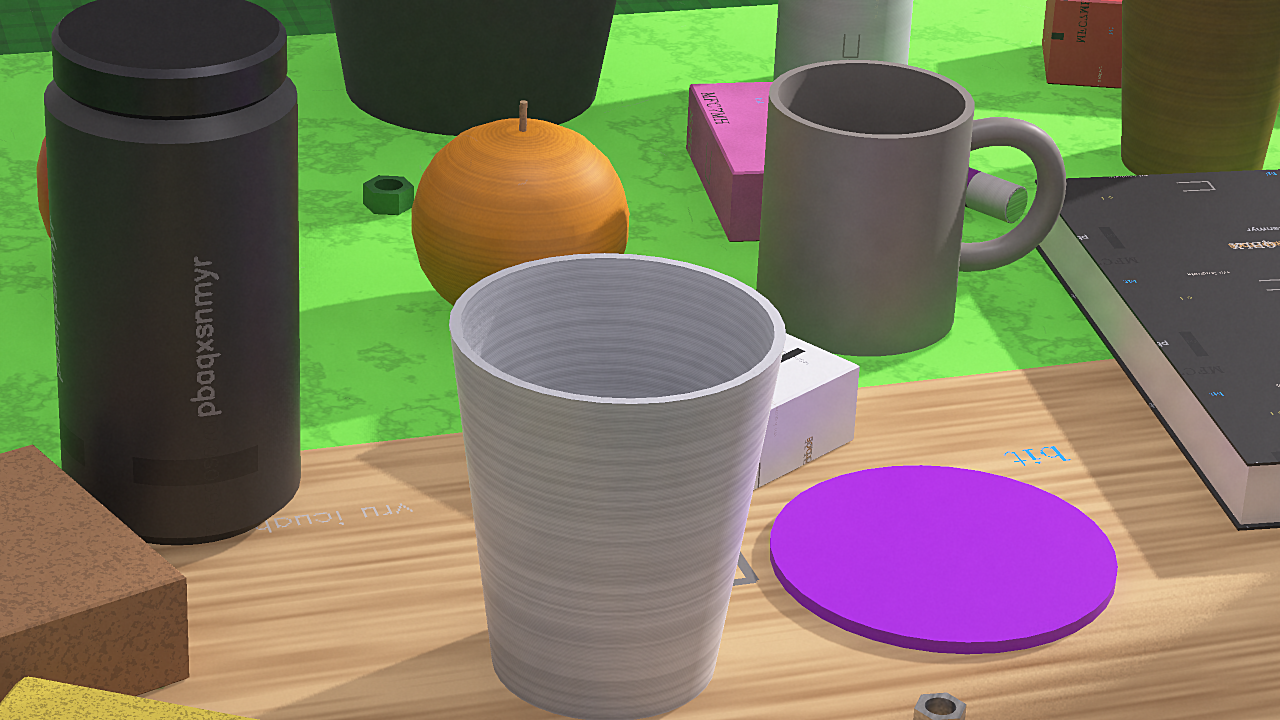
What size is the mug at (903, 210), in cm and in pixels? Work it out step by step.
Physical span ≈ 10.4 cm
Edge pixels: (762, 201), (1056, 220)
Span in pixels = √((1056 - 762)² + (220 - 201)²) = 295 px
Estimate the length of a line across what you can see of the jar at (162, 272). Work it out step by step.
Physical span ≈ 7.0 cm
Edge pixels: (52, 273), (298, 271)
Span in pixels = √((298 - 52)² + (273 - 271)²) = 246 px
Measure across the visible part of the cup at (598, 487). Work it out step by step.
Physical span ≈ 7.7 cm
Edge pixels: (472, 503), (757, 467)
Span in pixels = √((757 - 472)² + (503 - 467)²) = 287 px
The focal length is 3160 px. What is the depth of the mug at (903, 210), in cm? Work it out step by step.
Depth = focal length × physical span / span in pixels = 3160 × 10.4 / 295 = 111.4 cm
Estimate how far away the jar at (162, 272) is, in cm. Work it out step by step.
Depth = focal length × physical span / span in pixels = 3160 × 7.0 / 246 = 89.9 cm
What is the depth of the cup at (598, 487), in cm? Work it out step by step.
Depth = focal length × physical span / span in pixels = 3160 × 7.7 / 287 = 84.8 cm
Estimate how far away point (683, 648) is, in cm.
85.1
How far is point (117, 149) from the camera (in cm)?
86.7
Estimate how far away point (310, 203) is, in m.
1.151
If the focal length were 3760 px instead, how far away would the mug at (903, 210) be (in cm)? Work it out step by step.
Depth = focal length × physical span / span in pixels = 3760 × 10.4 / 295 = 132.6 cm
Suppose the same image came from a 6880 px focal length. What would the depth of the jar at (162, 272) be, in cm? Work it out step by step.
Depth = focal length × physical span / span in pixels = 6880 × 7.0 / 246 = 195.8 cm
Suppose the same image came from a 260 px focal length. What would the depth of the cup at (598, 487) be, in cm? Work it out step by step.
Depth = focal length × physical span / span in pixels = 260 × 7.7 / 287 = 7.0 cm
